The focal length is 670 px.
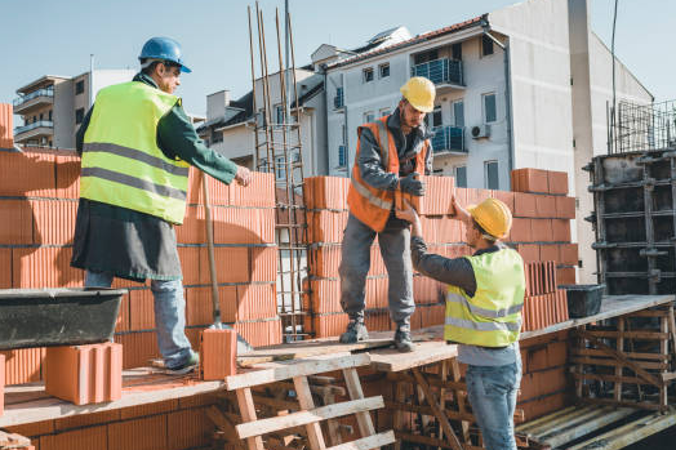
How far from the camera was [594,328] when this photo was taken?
8.86m

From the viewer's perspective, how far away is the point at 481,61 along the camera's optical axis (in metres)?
25.2

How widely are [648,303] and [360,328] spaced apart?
442 centimetres

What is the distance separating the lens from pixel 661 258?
8942 millimetres

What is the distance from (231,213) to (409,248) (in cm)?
136

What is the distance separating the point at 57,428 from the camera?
12.9 feet

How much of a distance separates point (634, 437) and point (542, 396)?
3.60 feet

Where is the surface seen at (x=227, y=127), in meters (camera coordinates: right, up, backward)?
(-5.79, 5.15, -34.82)

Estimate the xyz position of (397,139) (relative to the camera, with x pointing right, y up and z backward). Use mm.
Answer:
(447, 635, -4964)

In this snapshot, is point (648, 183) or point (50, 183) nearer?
point (50, 183)

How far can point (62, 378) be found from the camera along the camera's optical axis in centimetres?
312

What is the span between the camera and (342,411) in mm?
4024

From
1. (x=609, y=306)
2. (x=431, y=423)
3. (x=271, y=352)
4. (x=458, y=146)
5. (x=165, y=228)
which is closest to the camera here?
(x=165, y=228)

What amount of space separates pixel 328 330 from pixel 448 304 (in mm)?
1615

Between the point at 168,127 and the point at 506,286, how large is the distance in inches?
87.4

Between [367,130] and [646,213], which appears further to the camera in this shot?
[646,213]

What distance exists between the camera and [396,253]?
4955mm

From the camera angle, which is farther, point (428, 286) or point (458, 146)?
point (458, 146)

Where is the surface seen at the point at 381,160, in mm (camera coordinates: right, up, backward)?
(317, 474, -4891)

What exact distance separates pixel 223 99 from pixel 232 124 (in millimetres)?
3149

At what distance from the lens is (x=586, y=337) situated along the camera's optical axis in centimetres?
835

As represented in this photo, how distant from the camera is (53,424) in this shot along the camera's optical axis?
155 inches

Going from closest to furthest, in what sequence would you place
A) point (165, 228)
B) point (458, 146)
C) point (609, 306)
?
1. point (165, 228)
2. point (609, 306)
3. point (458, 146)
